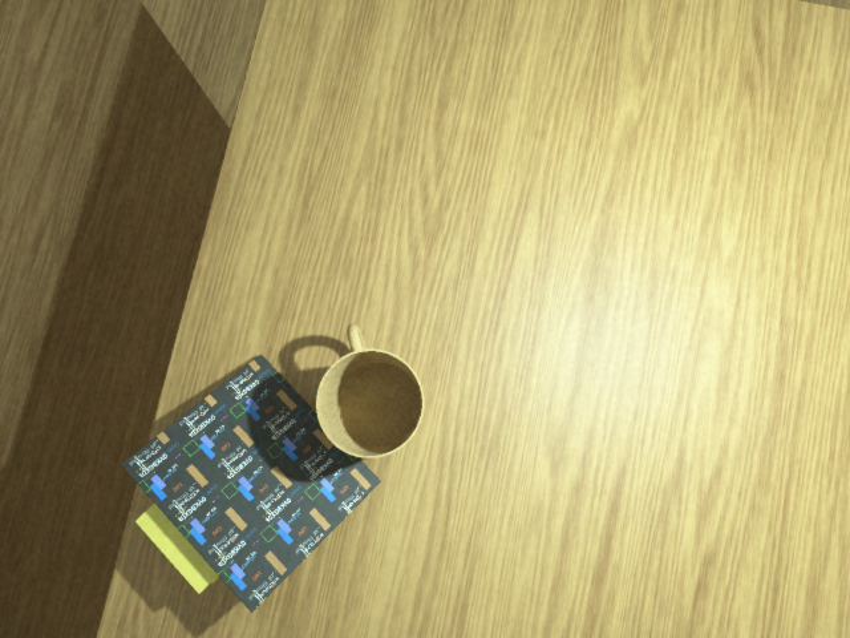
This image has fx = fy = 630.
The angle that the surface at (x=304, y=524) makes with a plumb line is 68°.
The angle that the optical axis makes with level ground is 82°.
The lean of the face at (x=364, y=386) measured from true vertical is 90°.
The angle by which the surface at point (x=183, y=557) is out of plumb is 90°.
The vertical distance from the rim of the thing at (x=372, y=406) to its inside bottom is 100 millimetres.
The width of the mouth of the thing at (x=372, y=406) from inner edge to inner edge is 86 millimetres.
